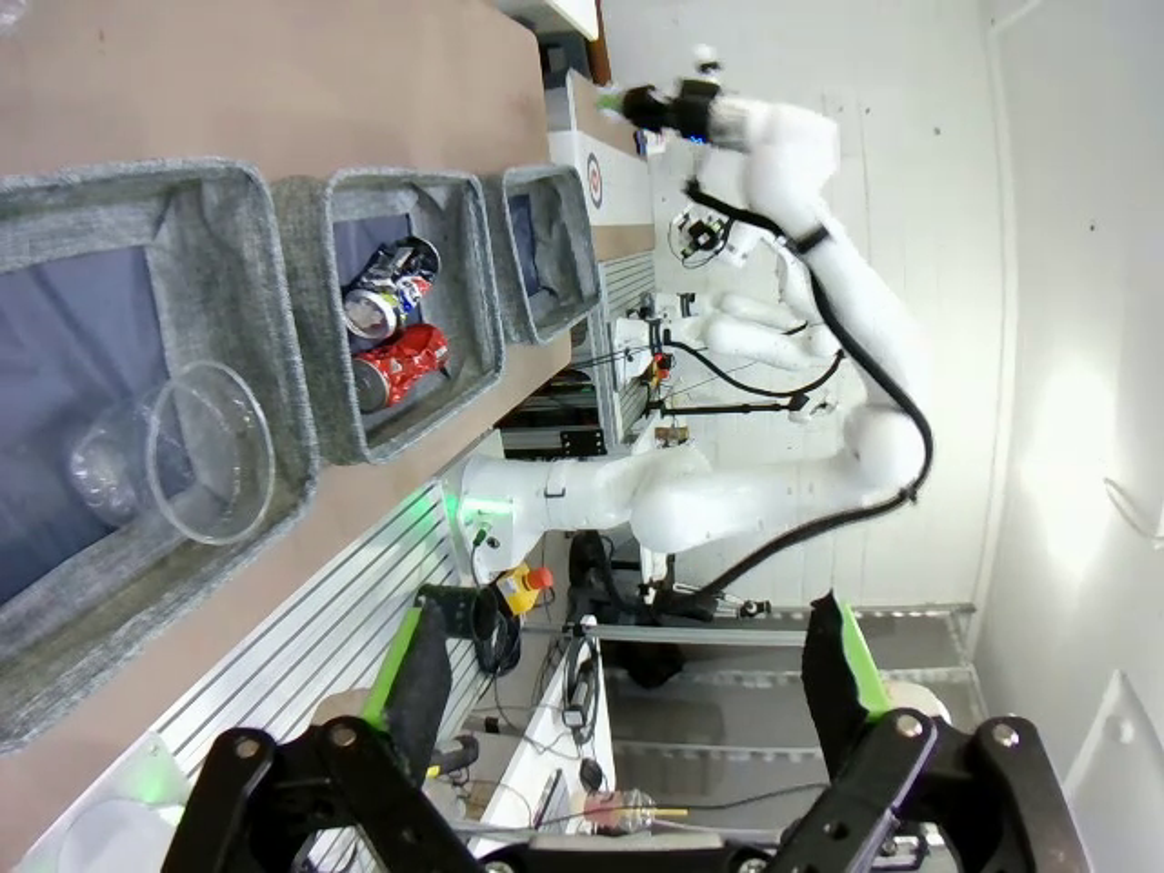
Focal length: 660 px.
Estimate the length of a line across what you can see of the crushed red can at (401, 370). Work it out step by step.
Physical span ≈ 4.4 cm
Endpoints: (387, 345), (411, 388)
Span in the image = √((411 - 387)² + (388 - 345)²) = 49 px
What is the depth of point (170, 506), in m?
0.36
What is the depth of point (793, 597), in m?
4.23
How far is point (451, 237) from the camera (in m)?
0.67
